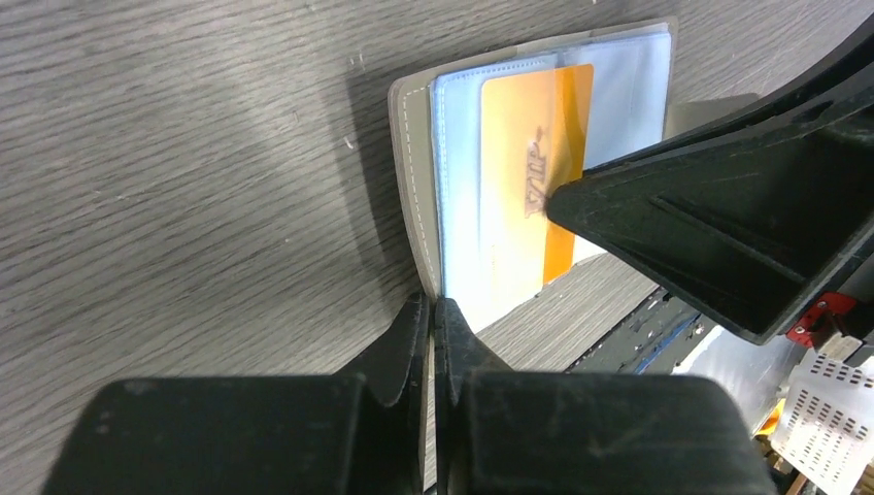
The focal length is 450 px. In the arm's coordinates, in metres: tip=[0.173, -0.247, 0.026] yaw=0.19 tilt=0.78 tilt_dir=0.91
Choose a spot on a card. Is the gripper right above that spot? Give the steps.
Card: at (526, 134)
Where the gripper would land: (401, 285)
Gap right in the picture ≈ 0.040 m
Gap up in the picture ≈ 0.052 m
Picture right, in the arm's axes = (cos(yaw), sin(yaw)) = (cos(0.19), sin(0.19)) = (0.982, 0.189)
Picture up, in the arm's axes = (-sin(yaw), cos(yaw)) = (-0.189, 0.982)
Move = gap right × picture right + gap up × picture up = 0.040 × (0.982, 0.189) + 0.052 × (-0.189, 0.982) = (0.029, 0.059) m
Goal = tip + move = (0.173, -0.247) + (0.029, 0.059) = (0.202, -0.188) m
Length of the move = √(0.029² + 0.059²) = 0.066 m
Lined up (within 0.02 m)? 0.066 ≥ 0.02, so no
